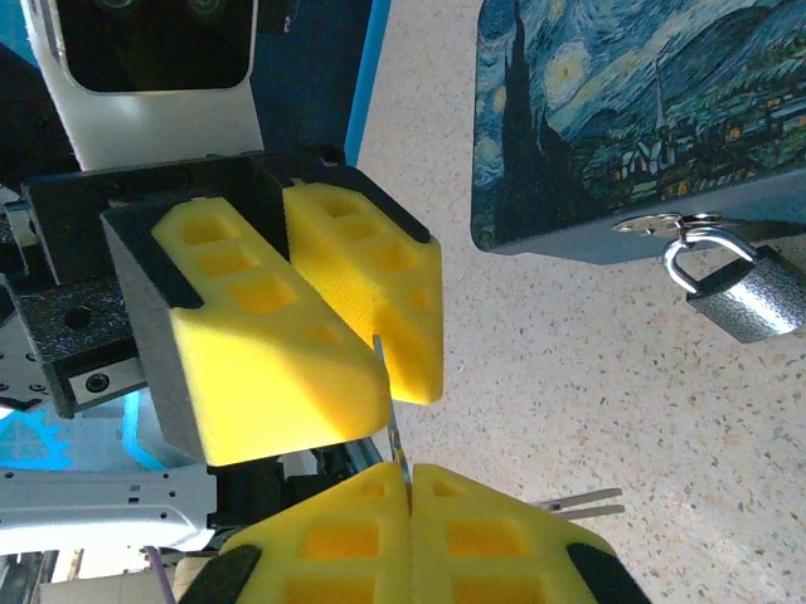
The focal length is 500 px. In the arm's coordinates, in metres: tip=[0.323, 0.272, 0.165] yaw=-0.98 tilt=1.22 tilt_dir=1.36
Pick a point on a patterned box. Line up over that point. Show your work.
Patterned box: at (605, 112)
Going straight down, the gripper lands: right of the picture
Offset right in the picture ~ -0.005 m
Offset up in the picture ~ 0.114 m
Picture right, in the arm's axes = (cos(yaw), sin(yaw)) = (cos(-0.98), sin(-0.98)) = (0.557, -0.830)
Picture up, in the arm's axes = (-sin(yaw), cos(yaw)) = (0.830, 0.557)
Move = offset right * picture right + offset up * picture up = -0.005 * (0.557, -0.830) + 0.114 * (0.830, 0.557) = (0.092, 0.068) m
Goal = tip + move = (0.323, 0.272) + (0.092, 0.068) = (0.415, 0.340) m
Length of the move = sqrt(0.092**2 + 0.068**2) = 0.114 m
Lined up already (within 0.02 m)? 0.114 >= 0.02, so no
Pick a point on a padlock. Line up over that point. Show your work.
Padlock: at (736, 296)
Going straight down, the gripper lands: right of the picture
Offset right in the picture ~ -0.003 m
Offset up in the picture ~ 0.056 m
Picture right, in the arm's axes = (cos(yaw), sin(yaw)) = (cos(-0.98), sin(-0.98)) = (0.557, -0.830)
Picture up, in the arm's axes = (-sin(yaw), cos(yaw)) = (0.830, 0.557)
Move = offset right * picture right + offset up * picture up = -0.003 * (0.557, -0.830) + 0.056 * (0.830, 0.557) = (0.045, 0.034) m
Goal = tip + move = (0.323, 0.272) + (0.045, 0.034) = (0.368, 0.306) m
Length of the move = sqrt(0.045**2 + 0.034**2) = 0.056 m
Lined up already (within 0.02 m)? 0.056 >= 0.02, so no
